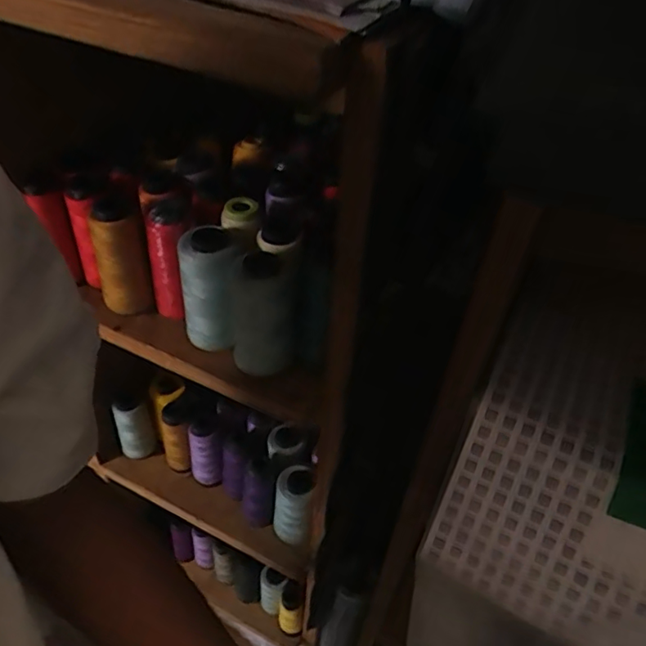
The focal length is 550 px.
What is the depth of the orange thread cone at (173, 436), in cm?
75.0
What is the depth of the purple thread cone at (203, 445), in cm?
74.0
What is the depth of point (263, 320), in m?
0.442
